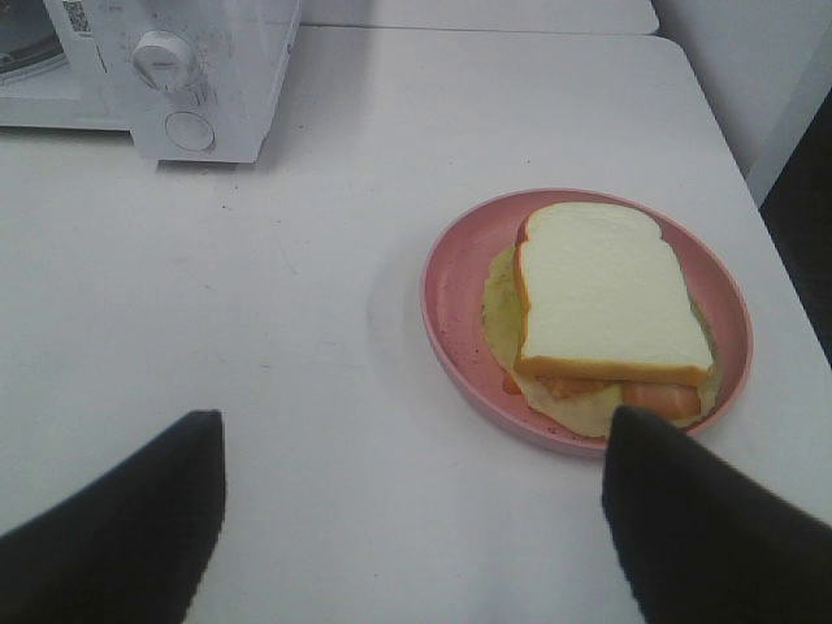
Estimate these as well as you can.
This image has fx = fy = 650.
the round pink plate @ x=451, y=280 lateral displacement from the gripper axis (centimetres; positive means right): 3
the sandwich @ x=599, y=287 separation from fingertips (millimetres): 296
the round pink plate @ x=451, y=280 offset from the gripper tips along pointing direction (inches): 12
